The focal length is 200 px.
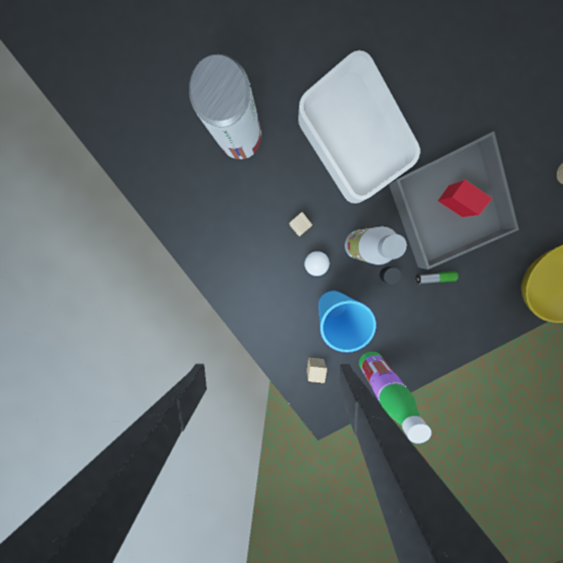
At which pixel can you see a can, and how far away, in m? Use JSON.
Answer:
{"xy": [225, 105], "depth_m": 0.237}

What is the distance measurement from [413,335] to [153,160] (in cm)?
59.7

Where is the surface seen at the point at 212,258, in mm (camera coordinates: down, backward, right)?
(-44, -387, -134)

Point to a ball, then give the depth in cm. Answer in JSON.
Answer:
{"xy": [317, 263], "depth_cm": 34.0}

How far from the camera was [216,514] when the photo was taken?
1.211ft

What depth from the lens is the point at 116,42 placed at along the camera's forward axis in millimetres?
320

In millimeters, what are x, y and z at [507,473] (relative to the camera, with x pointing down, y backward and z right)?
(1340, -1393, 1579)

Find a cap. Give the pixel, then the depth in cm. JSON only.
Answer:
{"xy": [390, 274], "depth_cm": 36.3}

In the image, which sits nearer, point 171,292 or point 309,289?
point 309,289

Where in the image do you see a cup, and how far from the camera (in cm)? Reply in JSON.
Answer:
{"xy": [345, 322], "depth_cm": 37.1}

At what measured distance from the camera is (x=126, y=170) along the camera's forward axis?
1.178ft

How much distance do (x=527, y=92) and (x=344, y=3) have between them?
31.9cm

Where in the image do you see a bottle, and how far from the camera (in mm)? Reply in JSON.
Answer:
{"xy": [375, 244], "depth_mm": 268}

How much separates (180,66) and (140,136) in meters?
0.128

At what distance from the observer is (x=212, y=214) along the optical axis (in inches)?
14.56

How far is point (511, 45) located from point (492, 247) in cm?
30.7

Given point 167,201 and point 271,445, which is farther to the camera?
point 271,445

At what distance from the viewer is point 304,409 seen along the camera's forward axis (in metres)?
0.452

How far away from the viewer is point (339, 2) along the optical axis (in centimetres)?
30.0

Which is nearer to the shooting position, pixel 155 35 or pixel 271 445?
pixel 155 35

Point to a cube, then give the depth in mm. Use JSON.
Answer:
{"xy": [316, 370], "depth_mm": 394}

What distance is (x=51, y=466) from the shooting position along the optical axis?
243mm

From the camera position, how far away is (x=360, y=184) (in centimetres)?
34.8
